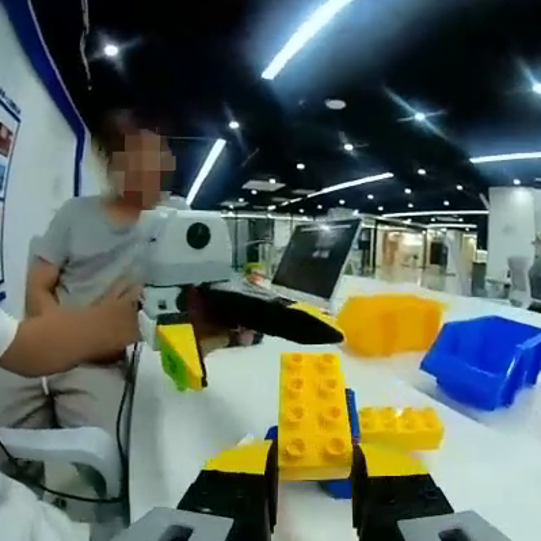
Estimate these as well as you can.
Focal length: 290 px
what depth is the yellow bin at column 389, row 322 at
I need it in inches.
Roughly 16.7 inches.
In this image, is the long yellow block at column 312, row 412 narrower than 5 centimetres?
Yes.
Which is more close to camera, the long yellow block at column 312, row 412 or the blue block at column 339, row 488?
The long yellow block.
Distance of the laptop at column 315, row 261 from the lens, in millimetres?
Roughly 763 millimetres.
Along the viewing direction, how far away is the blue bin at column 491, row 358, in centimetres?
Roughly 36.9 centimetres.
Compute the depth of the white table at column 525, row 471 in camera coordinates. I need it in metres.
Roughly 0.162 metres.
